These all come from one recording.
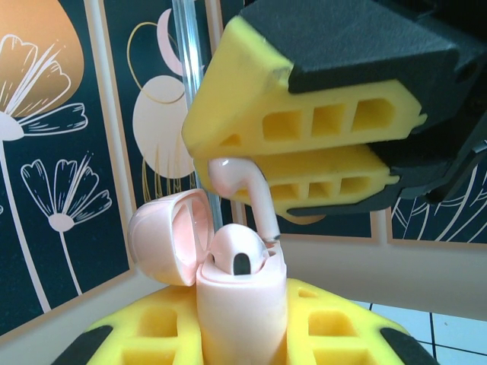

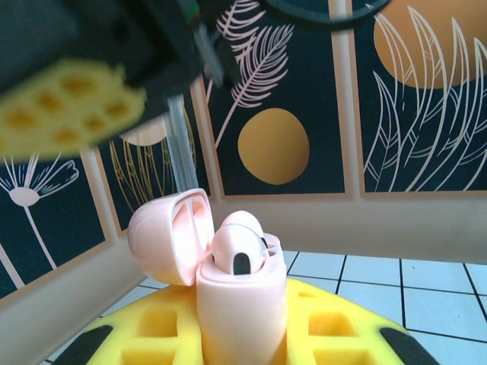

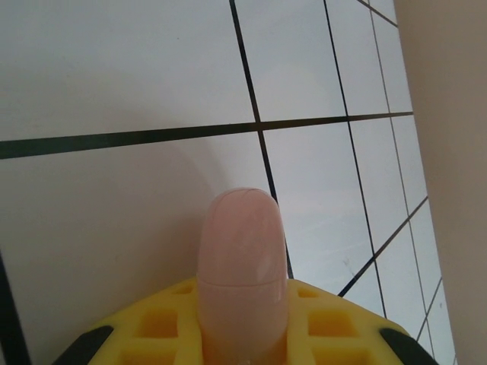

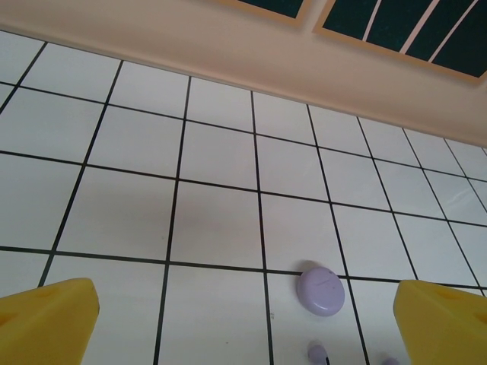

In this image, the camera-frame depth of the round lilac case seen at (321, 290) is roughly 29.7cm.
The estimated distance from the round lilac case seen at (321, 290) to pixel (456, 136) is 53.7cm.
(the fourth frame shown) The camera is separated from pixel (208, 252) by 30.7cm.
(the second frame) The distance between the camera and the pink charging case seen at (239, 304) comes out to 6.0cm.
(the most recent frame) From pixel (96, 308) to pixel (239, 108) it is 39.3cm.
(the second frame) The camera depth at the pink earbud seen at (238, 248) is 6.7cm.
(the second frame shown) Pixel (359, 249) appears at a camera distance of 68.1cm.
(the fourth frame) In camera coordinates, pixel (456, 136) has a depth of 62.6cm.
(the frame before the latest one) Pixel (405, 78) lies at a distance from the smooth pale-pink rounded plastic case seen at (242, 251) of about 35.5cm.
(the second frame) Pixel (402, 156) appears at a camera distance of 59.4cm.
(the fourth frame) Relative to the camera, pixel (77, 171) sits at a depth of 31.5cm.
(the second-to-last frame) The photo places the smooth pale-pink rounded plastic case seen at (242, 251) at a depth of 6.7cm.
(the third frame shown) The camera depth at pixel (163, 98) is 9.9cm.
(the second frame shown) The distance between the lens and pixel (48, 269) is 50.7cm.
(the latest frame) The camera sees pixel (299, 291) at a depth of 29.9cm.
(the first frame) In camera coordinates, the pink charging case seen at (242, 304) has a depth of 6.0cm.
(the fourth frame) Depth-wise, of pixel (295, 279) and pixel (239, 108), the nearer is pixel (295, 279).
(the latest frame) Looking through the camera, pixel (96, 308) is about 9.4cm away.
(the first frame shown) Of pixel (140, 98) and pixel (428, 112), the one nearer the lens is pixel (428, 112).
